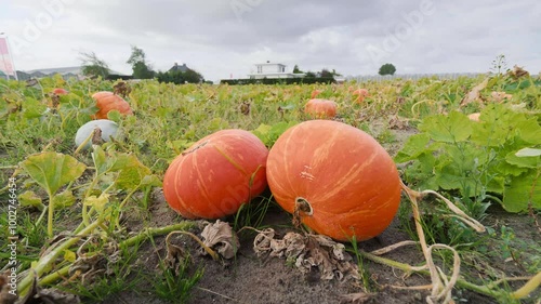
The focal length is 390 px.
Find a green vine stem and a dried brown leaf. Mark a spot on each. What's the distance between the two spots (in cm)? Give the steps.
Green vine stem: at (121, 245), depth ≈ 99.4 cm
Dried brown leaf: at (308, 253), depth ≈ 99.2 cm
Offset in the image plane ≈ 47.6 cm
Depth offset = 99.4 - 99.2 = 0.2 cm
Distance = √(offset in the image plane² + depth offset²) = √(47.6² + 0.2²) = 47.6 cm
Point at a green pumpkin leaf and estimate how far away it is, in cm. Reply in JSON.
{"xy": [53, 170], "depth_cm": 99.1}
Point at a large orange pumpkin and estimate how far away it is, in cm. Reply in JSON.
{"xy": [334, 180], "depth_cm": 97.4}
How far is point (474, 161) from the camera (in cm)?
116.6
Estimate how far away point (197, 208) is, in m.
1.139
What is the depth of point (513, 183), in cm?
116.0
